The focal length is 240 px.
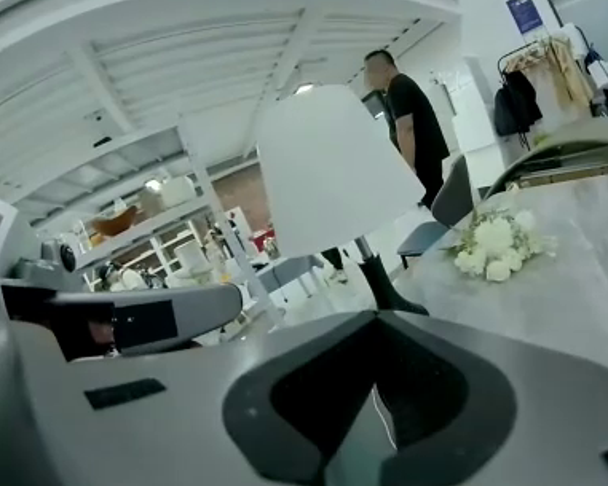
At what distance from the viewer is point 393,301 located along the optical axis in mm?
346

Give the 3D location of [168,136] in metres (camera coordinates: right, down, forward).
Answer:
(-0.790, -0.552, 1.262)

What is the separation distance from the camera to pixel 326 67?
3077mm

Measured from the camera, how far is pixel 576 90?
39.18 inches

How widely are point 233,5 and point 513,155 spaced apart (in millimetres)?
3139

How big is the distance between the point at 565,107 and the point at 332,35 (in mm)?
2849

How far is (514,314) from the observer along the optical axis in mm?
241

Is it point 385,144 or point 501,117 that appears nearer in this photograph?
point 385,144

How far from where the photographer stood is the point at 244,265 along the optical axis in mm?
1272

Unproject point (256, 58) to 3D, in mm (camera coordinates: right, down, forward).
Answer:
(-670, -2034, 2322)

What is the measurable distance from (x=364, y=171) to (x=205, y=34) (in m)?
2.43

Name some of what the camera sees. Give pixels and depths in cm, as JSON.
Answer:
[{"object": "lamp", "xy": [332, 177], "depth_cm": 24.1}]

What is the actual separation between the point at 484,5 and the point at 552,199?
3.11m

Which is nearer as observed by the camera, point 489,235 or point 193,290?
point 193,290

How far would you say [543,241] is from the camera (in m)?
0.28

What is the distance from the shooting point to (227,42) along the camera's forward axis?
74.32 inches

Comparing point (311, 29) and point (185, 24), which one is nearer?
point (185, 24)

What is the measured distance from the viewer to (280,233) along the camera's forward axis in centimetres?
29.9
